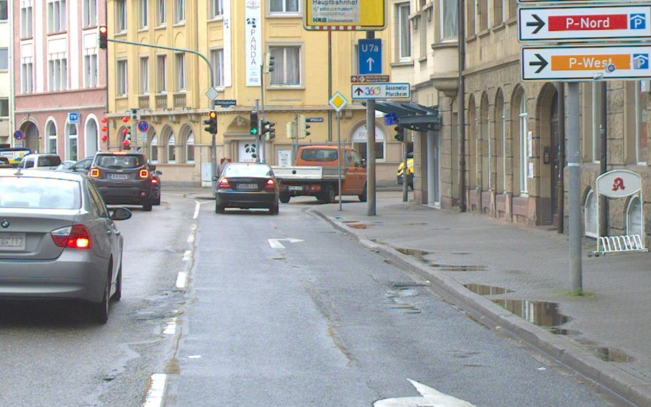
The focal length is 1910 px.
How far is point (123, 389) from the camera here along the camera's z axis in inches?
503

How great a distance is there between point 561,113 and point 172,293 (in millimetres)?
18250

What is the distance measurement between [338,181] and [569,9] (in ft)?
140

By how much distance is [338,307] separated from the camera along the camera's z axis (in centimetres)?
2009

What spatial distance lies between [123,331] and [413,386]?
163 inches

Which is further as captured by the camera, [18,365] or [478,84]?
[478,84]

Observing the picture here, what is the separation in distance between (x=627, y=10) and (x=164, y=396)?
10.1 metres

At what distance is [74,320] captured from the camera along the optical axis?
17.4m

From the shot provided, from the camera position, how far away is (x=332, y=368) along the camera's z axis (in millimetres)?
14189

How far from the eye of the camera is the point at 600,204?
32.7m

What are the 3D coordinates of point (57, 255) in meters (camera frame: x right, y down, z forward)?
(-2.30, 0.44, 16.49)

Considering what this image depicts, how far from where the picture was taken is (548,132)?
37.9 metres

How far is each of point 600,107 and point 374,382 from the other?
1996 centimetres

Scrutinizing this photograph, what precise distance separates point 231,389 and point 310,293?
28.0 feet

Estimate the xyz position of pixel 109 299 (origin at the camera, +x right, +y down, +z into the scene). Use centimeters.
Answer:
(-189, 84, 1686)

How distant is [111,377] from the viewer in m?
13.3

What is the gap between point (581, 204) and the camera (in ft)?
112

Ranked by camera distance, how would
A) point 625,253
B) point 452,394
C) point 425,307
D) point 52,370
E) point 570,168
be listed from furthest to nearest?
point 570,168 → point 625,253 → point 425,307 → point 52,370 → point 452,394

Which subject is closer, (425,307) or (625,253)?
(425,307)

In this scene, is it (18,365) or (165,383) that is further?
(18,365)

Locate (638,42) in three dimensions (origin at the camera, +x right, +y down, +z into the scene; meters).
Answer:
(3.43, -1.75, 20.86)

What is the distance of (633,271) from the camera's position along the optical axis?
23.6m

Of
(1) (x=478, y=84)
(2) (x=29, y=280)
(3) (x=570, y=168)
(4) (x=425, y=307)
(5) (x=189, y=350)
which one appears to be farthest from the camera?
(1) (x=478, y=84)
